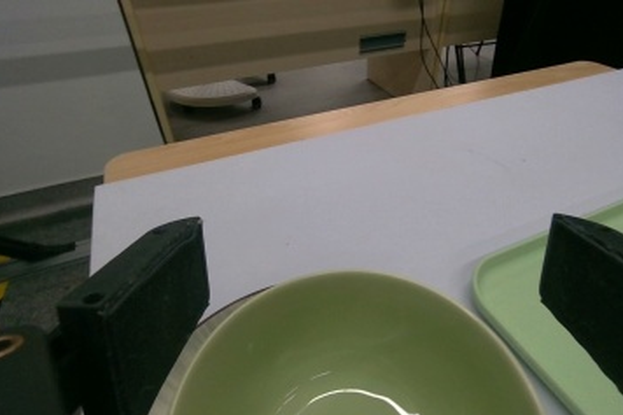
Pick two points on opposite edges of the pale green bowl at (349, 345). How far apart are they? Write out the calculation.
Actual size ≈ 11.5 cm
Edge pixels: (203, 345), (503, 345)
Apparent size = 503 - 203 = 300 px
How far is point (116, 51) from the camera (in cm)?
110.7
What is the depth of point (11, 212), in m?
1.194
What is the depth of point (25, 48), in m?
1.014
